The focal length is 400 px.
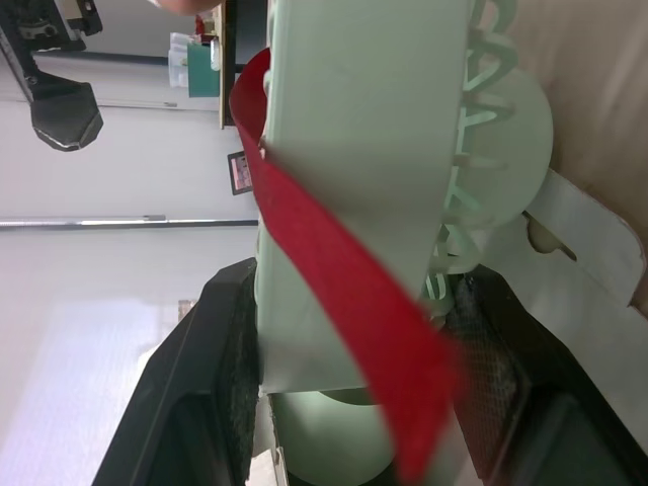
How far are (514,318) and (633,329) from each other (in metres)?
0.054

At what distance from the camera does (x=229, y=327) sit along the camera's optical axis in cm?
6.3

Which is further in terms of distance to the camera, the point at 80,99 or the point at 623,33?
the point at 80,99

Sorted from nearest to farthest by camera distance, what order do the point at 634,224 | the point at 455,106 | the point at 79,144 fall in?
1. the point at 455,106
2. the point at 634,224
3. the point at 79,144

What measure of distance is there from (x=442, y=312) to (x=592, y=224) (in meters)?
0.061

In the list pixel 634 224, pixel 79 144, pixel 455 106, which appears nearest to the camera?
pixel 455 106

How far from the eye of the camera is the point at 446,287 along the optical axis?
0.080 meters

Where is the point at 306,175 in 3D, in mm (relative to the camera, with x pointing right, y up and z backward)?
(-3, 11, -62)

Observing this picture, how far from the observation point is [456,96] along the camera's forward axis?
0.062 meters

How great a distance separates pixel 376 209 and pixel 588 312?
0.086m

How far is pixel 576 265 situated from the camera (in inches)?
4.52

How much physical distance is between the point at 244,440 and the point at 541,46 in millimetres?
143

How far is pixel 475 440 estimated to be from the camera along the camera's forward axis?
0.240 ft

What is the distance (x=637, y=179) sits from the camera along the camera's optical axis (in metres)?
0.098

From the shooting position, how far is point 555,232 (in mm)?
122

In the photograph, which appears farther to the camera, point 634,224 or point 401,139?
point 634,224

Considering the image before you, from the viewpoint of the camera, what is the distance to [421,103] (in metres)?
0.061

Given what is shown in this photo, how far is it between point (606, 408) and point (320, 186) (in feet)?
0.186

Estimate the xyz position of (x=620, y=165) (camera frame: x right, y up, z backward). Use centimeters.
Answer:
(7.8, 2.1, -10.2)

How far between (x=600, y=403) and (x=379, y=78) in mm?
61

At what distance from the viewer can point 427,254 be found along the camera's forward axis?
67 mm

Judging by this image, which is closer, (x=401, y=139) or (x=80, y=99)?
(x=401, y=139)

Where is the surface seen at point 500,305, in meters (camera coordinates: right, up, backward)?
(0.032, -0.011, -0.072)
